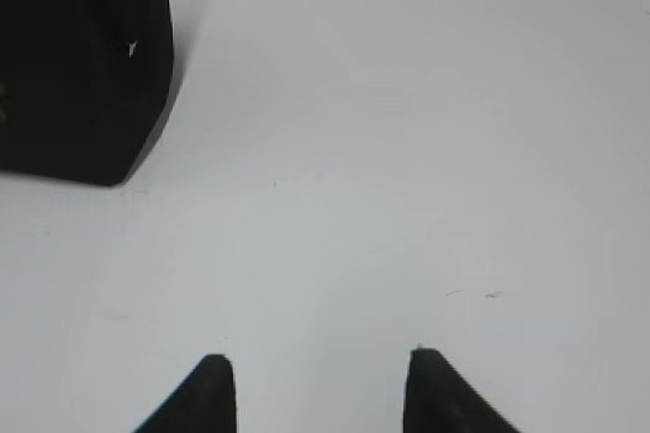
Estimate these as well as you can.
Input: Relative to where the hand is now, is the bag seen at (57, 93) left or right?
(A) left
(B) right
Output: A
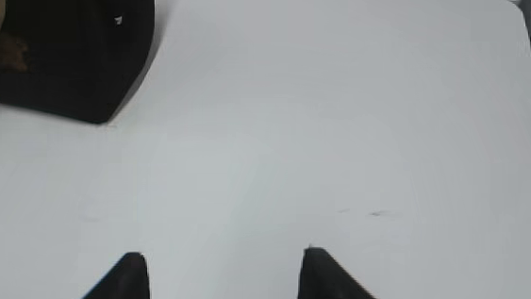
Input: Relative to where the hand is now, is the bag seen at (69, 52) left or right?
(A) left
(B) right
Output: A
